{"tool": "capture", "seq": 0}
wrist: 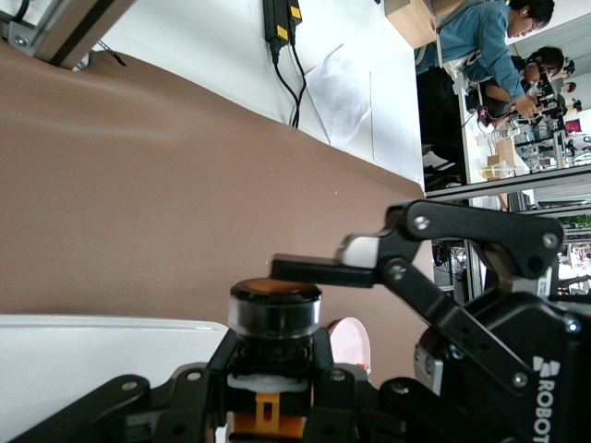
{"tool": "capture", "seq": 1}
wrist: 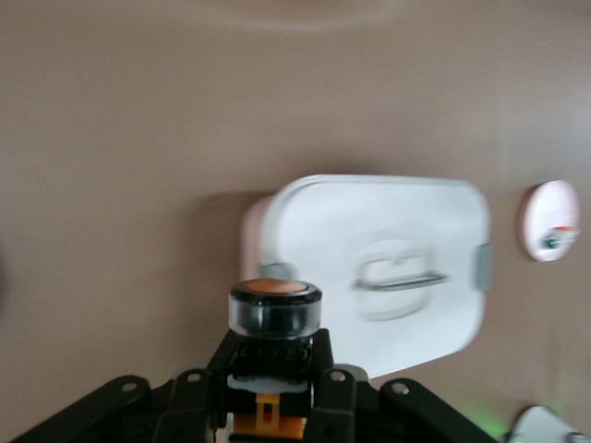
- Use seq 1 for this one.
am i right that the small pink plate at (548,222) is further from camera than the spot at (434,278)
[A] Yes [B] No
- A
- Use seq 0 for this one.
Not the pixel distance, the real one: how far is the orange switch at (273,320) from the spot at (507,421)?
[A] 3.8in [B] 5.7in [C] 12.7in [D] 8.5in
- A
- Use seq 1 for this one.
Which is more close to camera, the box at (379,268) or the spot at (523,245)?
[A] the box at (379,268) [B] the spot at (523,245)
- A
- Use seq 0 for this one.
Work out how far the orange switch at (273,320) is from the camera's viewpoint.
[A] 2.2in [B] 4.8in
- B
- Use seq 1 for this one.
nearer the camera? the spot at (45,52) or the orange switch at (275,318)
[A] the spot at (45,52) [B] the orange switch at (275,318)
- B
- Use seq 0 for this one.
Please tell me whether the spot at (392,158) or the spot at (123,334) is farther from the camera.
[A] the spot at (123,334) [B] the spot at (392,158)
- B
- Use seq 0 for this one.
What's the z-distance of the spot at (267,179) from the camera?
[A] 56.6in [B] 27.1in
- B
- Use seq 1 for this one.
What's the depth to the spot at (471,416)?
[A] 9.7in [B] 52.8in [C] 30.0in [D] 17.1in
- C
